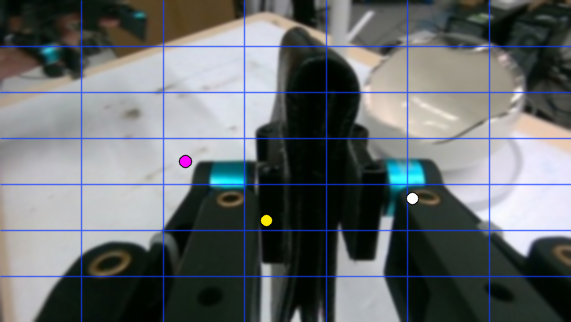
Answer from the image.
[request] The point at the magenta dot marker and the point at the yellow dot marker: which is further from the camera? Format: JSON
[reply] {"estimate": "point at the magenta dot marker"}
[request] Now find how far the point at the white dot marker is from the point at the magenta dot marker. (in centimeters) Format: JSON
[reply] {"estimate_cm": 33.3}
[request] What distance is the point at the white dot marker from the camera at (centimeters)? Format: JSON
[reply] {"estimate_cm": 7.6}
